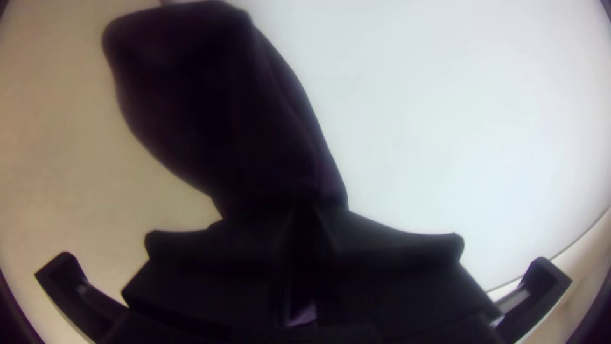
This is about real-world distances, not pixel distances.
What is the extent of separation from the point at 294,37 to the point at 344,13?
0.108 meters

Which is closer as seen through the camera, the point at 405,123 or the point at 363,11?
the point at 363,11

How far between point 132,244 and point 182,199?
0.110 metres

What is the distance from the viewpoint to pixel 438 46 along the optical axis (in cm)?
30.8

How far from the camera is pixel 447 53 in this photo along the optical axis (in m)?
0.307

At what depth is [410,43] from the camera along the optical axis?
32.5cm

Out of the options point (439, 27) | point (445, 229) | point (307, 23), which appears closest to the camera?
point (439, 27)

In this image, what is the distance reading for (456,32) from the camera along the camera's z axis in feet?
0.930

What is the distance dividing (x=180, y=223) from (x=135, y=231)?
2.84 inches

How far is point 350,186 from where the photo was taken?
0.479 meters

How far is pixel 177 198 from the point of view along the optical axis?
273mm

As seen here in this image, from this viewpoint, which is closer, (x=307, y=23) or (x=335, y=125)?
(x=307, y=23)

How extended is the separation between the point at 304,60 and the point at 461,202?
0.463m

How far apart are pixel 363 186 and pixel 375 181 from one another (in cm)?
3.2

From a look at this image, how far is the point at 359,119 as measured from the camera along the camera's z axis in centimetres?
41.4

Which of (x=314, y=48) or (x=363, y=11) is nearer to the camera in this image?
(x=363, y=11)

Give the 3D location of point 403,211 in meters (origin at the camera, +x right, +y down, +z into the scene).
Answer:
(0.226, 0.150, 0.455)

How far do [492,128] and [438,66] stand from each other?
172 mm

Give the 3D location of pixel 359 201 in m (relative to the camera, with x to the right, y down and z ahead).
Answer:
(0.124, 0.128, 0.485)

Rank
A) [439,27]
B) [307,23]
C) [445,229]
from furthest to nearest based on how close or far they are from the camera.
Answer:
[445,229], [307,23], [439,27]

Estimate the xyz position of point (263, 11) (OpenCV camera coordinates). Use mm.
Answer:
(-88, -281, 388)

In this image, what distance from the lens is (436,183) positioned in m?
0.404

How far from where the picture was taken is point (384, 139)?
16.21 inches
